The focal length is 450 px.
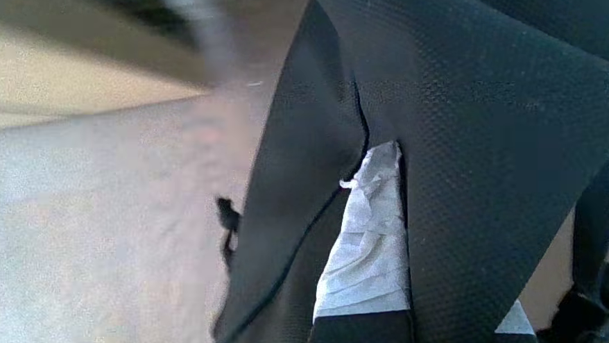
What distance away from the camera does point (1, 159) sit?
0.59m

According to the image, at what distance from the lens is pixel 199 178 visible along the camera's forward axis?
572 mm

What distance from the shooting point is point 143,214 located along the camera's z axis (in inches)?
22.82

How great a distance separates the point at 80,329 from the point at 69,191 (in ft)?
0.58

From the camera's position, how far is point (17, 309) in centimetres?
60.6

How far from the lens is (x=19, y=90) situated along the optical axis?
0.36 m

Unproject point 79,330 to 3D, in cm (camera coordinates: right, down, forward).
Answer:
(-28.0, 20.1, 60.2)

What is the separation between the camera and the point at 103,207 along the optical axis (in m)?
0.58

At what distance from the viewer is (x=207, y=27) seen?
56.2cm

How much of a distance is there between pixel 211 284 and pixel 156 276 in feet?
0.23

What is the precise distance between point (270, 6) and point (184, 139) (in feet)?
0.63

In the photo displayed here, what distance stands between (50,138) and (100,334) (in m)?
0.25

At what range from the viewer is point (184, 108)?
1.858 feet

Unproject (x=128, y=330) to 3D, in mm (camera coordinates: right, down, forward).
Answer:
(-219, 201, 596)

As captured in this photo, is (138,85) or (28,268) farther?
(28,268)

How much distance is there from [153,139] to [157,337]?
25.0 cm

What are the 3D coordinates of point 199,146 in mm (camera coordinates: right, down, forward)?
(-124, -29, 569)

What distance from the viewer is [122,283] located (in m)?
0.59

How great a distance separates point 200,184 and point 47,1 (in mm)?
313
